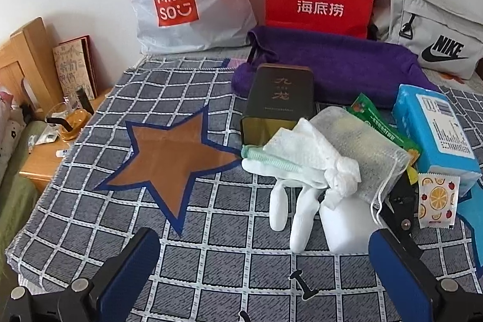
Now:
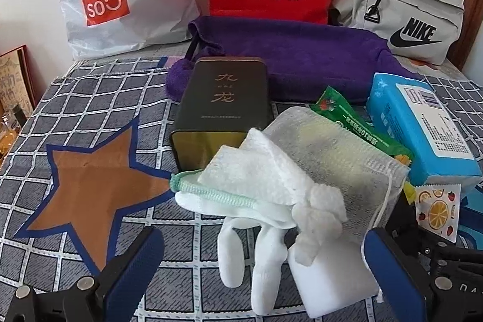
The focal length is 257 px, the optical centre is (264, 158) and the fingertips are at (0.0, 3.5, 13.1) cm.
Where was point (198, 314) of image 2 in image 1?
[249, 249]
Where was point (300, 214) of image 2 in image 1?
[329, 175]
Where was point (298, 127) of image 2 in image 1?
[333, 121]
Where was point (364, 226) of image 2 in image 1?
[373, 191]
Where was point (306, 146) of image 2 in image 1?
[338, 134]
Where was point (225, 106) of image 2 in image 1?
[282, 102]
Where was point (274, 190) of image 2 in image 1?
[313, 159]
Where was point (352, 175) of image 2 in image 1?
[368, 155]
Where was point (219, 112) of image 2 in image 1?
[277, 106]
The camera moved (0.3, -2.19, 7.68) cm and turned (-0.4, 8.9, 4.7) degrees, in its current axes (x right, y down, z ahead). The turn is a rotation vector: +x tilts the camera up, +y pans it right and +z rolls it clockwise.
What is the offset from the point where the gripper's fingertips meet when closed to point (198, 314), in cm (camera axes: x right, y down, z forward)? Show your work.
Match in image 1: (249, 249)
Lens distortion: too large to triangulate
Estimated depth ≈ 15.1 cm
Right of the camera ≈ -4.6 cm
Down from the camera ≈ 10.9 cm
From the fingertips = (right, down, depth) − fingertips = (-4.6, 10.9, 15.1) − (0.0, 3.5, 13.1) = (-4.6, 7.4, 2.0) cm
Would the fingertips close on that exact spot? no
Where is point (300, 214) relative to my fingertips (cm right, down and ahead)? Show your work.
Match in image 1: (329, 175)
Lens distortion: small
Corrected for the turn = (329, 175) rotated by (0.4, -8.9, -4.7) degrees = (289, 169)
Disparity in y = 169 − 214 = -45 px
Pixels from centre = 169 − 158 = 11 px
Depth = (focal length × move down − pixels from centre × move ahead) ÷ disparity = (257 × (-2.19) − 11 × 7.68) ÷ (-45) = (-562.83 − 84.48) ÷ (-45) = -647.31 ÷ (-45) = 14.4 cm
Right of the camera ≈ 2.1 cm
Down from the camera ≈ 3.3 cm
From the fingertips = (right, down, depth) − fingertips = (2.1, 3.3, 14.4) − (0.0, 3.5, 13.1) = (2.1, -0.2, 1.3) cm
Would the fingertips close on that exact spot? maybe
